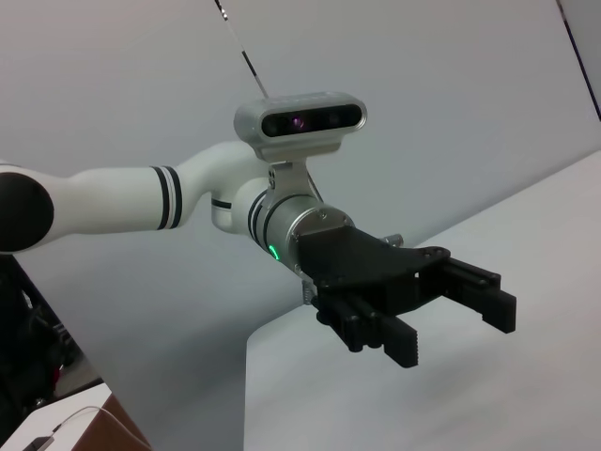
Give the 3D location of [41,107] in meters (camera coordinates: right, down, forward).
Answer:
(-0.316, -0.142, 0.686)

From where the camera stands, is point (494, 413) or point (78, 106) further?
point (78, 106)

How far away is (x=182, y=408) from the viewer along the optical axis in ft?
2.766

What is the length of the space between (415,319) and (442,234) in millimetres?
211

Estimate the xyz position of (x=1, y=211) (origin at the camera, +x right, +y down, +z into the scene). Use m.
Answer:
(-0.217, -0.011, 0.407)

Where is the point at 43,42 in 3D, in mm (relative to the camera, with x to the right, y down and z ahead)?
(-305, -213, 665)

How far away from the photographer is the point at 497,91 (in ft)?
2.545

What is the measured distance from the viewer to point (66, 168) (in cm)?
71.2

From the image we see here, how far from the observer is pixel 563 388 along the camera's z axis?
435 millimetres

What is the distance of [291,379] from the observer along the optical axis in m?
0.644

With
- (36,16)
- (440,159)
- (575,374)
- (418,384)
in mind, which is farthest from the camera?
(440,159)

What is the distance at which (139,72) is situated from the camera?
2.270 ft

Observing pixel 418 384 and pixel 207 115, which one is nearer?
pixel 418 384

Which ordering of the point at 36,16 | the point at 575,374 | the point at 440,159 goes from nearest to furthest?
the point at 575,374
the point at 36,16
the point at 440,159

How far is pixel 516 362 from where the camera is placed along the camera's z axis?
1.599ft

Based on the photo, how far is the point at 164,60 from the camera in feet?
2.273

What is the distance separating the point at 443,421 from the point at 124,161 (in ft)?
1.606

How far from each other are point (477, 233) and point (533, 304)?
8.46 inches

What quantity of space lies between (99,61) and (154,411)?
1.612 feet

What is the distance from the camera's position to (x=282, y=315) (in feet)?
2.693

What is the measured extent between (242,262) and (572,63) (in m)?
0.526

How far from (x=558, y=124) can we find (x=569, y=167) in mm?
63
